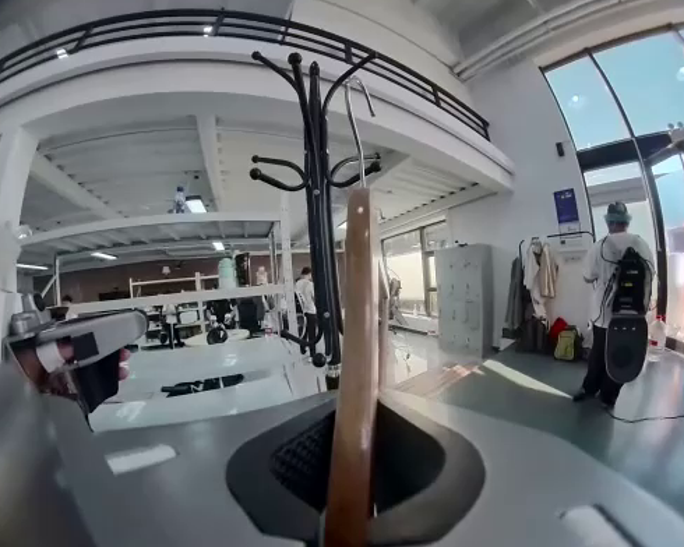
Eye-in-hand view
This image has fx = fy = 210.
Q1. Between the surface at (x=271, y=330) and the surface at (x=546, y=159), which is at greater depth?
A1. Looking at the surface at (x=271, y=330) and the surface at (x=546, y=159), the one further back is the surface at (x=546, y=159).

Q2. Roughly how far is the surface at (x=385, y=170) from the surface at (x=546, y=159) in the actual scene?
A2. The straight-line distance between the surface at (x=385, y=170) and the surface at (x=546, y=159) is 2.33 m.

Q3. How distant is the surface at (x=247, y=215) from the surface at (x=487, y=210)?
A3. The estimated distance from the surface at (x=247, y=215) to the surface at (x=487, y=210) is 3.39 m.

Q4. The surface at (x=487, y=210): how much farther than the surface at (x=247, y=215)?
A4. With the surface at (x=247, y=215) set to zero depth, the surface at (x=487, y=210) sits at 1.71 m.

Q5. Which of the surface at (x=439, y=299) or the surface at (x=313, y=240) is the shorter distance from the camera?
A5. Of the surface at (x=439, y=299) and the surface at (x=313, y=240), the lower depth value goes to the surface at (x=313, y=240).

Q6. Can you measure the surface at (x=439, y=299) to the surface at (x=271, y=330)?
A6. As the crow flies, the surface at (x=439, y=299) to the surface at (x=271, y=330) is 2.77 m.

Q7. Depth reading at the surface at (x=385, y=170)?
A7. The surface at (x=385, y=170) appears at a camera distance of 2.32 m.

